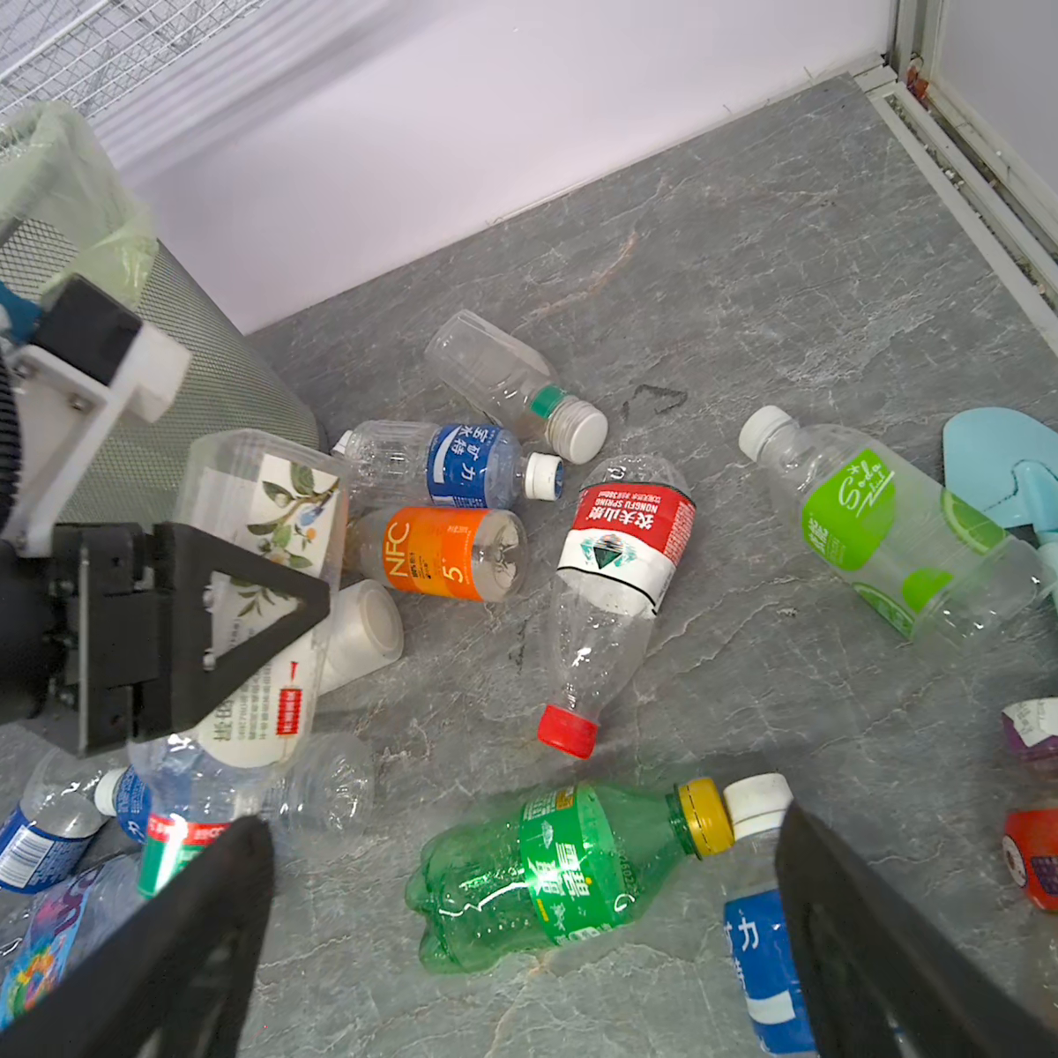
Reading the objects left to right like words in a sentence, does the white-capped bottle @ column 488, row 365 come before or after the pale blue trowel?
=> Before
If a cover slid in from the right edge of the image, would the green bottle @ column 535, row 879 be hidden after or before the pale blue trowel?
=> After
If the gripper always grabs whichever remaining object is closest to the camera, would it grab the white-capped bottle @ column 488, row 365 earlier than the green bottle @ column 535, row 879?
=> No
